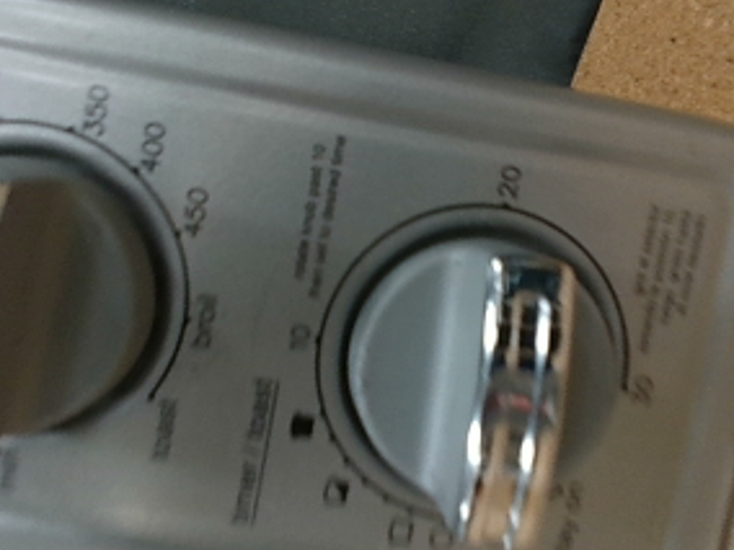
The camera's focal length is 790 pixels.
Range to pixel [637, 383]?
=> 11.2 cm
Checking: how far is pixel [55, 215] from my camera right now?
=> 9.3 cm
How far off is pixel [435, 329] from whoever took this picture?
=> 10.1 cm
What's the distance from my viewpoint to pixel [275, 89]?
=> 10.3 cm
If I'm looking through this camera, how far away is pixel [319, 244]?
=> 10.5 cm
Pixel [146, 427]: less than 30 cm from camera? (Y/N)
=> Y
